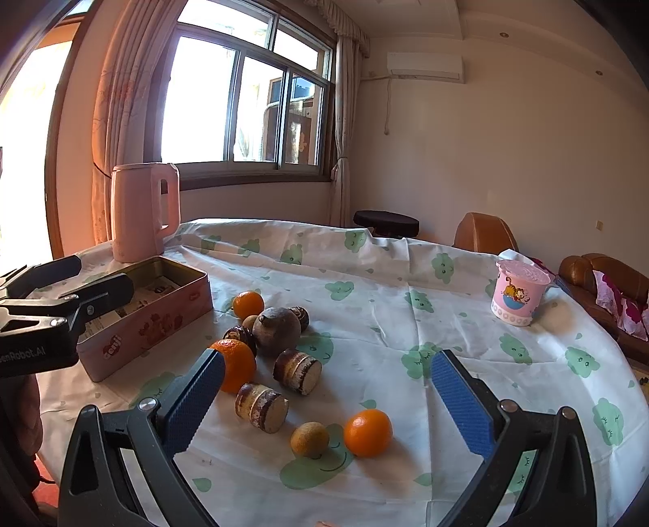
**Question:** Camera-wise, point (386, 143) or point (174, 273), which is closer?
**Answer:** point (174, 273)

**Question:** What's the range from the camera to point (285, 200)?
**Answer:** ~6.2 feet

**Question:** Am I right that point (478, 446) is closer to the camera than point (366, 174), or not? Yes or no?
**Answer:** yes

**Question:** how far is it point (132, 277) to point (478, 446)
**Answer:** ~1.4 feet

**Question:** Camera distance of point (417, 79)?
**Answer:** ~5.9 feet

**Question:** Estimate the real-world distance between point (174, 273) and point (366, 174).
**Answer:** ~8.0 feet

